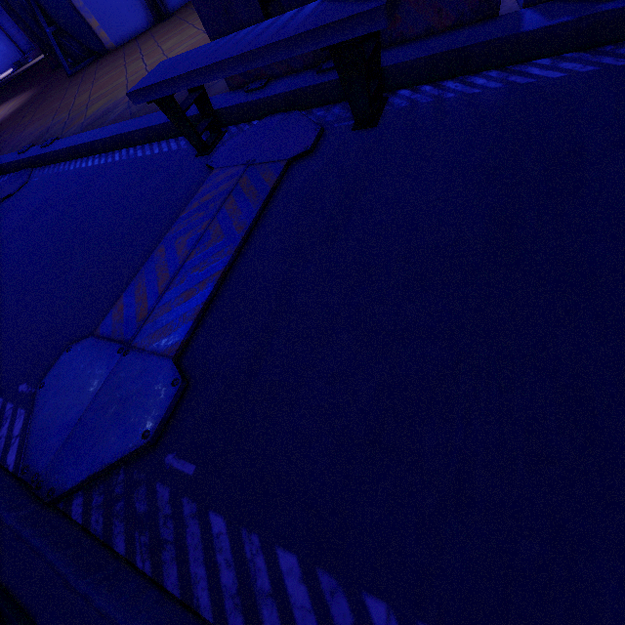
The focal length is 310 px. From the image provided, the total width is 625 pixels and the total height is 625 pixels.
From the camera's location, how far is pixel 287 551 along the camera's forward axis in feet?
3.33

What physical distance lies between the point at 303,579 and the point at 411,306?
1.04 metres

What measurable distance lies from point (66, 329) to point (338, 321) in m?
1.97

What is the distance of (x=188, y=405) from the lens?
146 cm

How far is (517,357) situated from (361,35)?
1909mm

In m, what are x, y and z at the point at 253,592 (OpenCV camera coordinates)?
(-0.19, 0.88, 0.99)

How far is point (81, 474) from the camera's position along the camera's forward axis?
1419 millimetres

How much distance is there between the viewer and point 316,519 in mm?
1037

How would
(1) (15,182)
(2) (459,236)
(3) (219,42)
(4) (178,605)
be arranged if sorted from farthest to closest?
(1) (15,182)
(3) (219,42)
(2) (459,236)
(4) (178,605)

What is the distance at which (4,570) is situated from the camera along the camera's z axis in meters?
1.16

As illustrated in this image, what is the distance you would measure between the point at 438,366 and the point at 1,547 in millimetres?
1828

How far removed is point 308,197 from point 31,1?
41.1 ft

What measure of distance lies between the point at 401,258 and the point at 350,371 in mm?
623

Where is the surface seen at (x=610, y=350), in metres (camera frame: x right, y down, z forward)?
(0.97, 0.12, 1.02)

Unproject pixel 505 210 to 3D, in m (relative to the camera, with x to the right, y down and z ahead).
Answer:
(0.90, -0.48, 1.46)

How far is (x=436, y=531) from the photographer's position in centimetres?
92

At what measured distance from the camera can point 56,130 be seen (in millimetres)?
5676

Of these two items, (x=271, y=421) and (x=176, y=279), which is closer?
(x=271, y=421)

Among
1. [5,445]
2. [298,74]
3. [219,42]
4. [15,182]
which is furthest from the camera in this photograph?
[15,182]

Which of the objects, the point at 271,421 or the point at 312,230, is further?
the point at 312,230

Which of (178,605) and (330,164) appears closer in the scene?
(178,605)

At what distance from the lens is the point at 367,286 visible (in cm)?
149

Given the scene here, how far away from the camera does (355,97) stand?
213cm
